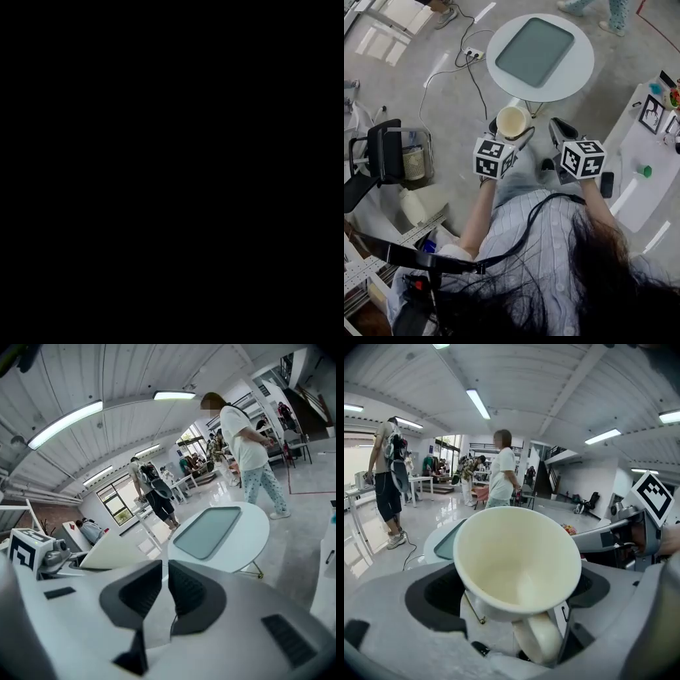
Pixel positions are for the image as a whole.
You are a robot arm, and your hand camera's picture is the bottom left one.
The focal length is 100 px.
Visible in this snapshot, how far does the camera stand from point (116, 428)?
1.866 metres

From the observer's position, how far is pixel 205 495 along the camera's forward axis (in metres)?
2.875

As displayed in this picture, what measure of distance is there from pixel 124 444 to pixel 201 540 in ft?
12.212

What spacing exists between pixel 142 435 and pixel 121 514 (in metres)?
3.589

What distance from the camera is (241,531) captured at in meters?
0.331

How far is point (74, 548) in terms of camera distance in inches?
58.91

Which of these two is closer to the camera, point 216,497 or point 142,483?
point 142,483

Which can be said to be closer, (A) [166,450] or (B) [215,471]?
(B) [215,471]

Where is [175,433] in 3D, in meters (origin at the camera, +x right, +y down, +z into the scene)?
(0.391, -3.485, 3.723)

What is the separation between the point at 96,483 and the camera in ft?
12.912

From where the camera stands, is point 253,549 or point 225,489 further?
point 225,489

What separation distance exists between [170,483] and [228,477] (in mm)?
1804

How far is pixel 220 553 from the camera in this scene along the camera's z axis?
0.310 metres

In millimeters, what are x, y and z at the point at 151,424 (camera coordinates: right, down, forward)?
(-491, -2803, 2524)

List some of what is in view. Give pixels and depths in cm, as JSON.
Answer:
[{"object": "tray", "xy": [206, 530], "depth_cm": 46.2}]

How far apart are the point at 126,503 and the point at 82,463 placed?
8.690ft

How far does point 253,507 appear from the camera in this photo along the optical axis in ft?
1.282

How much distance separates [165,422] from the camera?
2.755m
